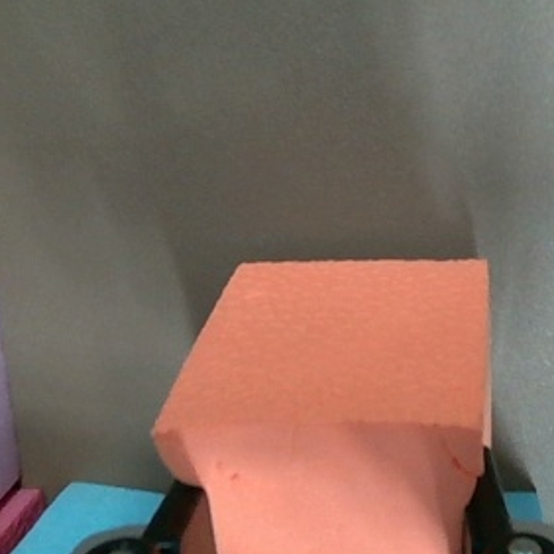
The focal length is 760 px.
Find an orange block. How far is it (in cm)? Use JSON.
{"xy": [323, 413], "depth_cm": 12.4}
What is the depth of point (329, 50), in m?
0.176
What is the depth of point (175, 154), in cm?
18.5
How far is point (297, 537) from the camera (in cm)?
13.1
